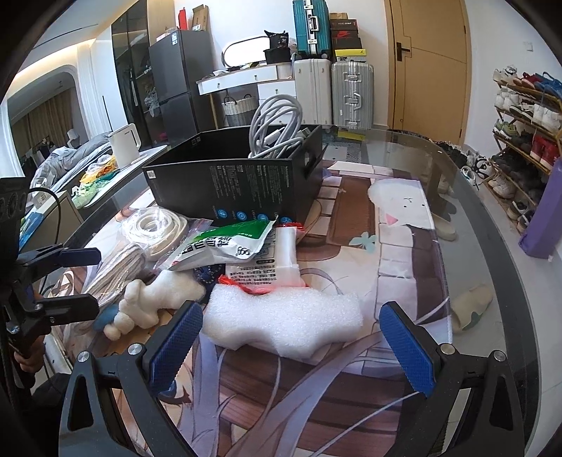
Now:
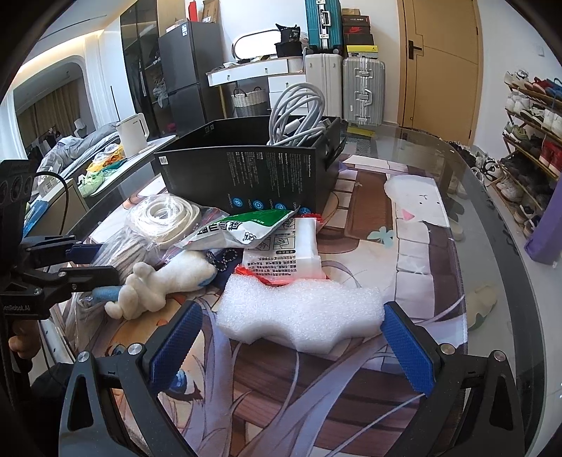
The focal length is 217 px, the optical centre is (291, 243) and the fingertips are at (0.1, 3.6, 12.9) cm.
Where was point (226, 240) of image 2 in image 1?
[214, 257]
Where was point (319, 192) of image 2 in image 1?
[298, 201]
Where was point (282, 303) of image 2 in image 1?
[263, 311]
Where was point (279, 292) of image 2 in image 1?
[261, 300]
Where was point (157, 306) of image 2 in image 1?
[149, 323]
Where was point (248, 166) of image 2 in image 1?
[229, 179]
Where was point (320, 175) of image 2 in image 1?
[299, 185]
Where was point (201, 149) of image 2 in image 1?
[186, 163]
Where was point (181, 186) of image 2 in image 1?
[169, 199]
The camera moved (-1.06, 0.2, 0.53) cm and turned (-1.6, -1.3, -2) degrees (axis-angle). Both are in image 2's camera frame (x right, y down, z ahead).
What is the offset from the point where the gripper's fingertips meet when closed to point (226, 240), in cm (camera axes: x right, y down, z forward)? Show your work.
In image 1: (214, 257)
Lens distortion: too large to triangulate
Depth by eye ≈ 13.9 cm
Right of the camera = (x - centre x) · depth / focal length = (226 - 291) · 13.9 / 217 = -4.2 cm
Down from the camera = (y - centre y) · depth / focal length = (240 - 243) · 13.9 / 217 = -0.2 cm
Offset = (right, down, depth) - fingertips = (-4.2, -0.2, 13.9) - (0.1, 3.6, 12.9) = (-4.3, -3.8, 1.0) cm
Between the fingers? no
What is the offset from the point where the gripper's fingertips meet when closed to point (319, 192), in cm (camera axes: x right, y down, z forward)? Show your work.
In image 1: (298, 201)
Lens distortion: small
Corrected for the turn = (298, 201) rotated by (1.6, 1.3, 2) degrees = (305, 195)
Disparity in x = 305 - 319 = -14 px
Pixels from centre = 305 - 291 = 14 px
Depth = (focal length · move right - pixels from centre · move ahead) / disparity = (217 · (-1.06) - 14 · 0.53) / (-14) = (-230.02 - 7.42) / (-14) = -237.44 / (-14) = 17.0 cm
Right of the camera = (x - centre x) · depth / focal length = (319 - 291) · 17.0 / 217 = 2.2 cm
Down from the camera = (y - centre y) · depth / focal length = (192 - 243) · 17.0 / 217 = -4.0 cm
Offset = (right, down, depth) - fingertips = (2.2, -4.0, 17.0) - (0.1, 3.6, 12.9) = (2.1, -7.6, 4.1) cm
Between the fingers? no
